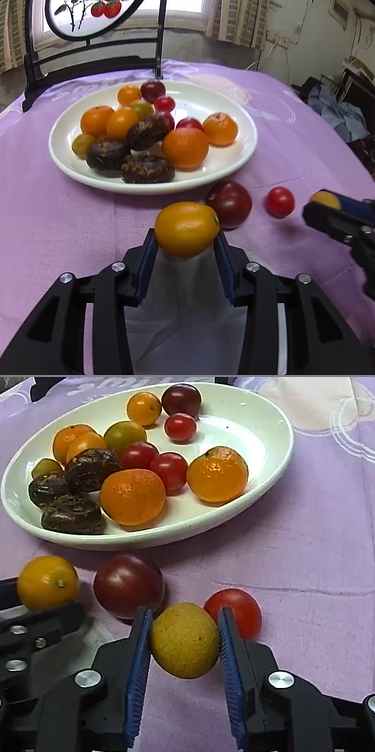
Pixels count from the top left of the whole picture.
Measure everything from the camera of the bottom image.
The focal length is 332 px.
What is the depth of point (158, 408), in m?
0.335
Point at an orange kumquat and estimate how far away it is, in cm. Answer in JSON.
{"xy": [48, 582], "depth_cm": 17.3}
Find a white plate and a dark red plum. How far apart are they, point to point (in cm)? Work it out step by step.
White plate: pixel (269, 419), depth ~ 29.0 cm
Dark red plum: pixel (129, 585), depth ~ 17.3 cm
Difference in the image plane ~ 17.2 cm
Depth difference = 29.0 - 17.3 = 11.7 cm
Distance = sqrt(difference in the image plane**2 + depth difference**2) = sqrt(17.2**2 + 11.7**2) = 20.8 cm
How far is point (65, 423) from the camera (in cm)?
34.3
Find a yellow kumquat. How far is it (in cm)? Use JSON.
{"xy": [184, 640], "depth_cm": 10.6}
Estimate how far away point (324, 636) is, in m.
0.164
